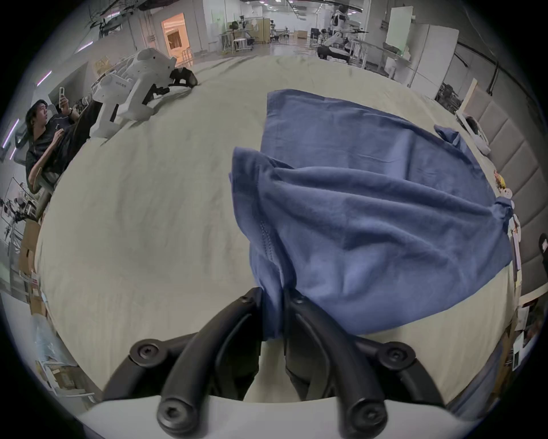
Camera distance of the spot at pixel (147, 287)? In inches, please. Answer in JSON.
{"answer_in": 4.4}
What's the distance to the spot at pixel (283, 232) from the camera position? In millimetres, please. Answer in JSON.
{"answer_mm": 129}
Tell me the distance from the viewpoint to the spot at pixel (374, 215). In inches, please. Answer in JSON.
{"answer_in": 5.1}
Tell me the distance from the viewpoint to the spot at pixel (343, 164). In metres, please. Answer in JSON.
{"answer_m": 0.163}
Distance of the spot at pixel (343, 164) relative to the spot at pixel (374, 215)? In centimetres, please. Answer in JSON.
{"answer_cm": 6.8}
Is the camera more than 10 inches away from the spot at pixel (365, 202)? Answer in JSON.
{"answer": false}
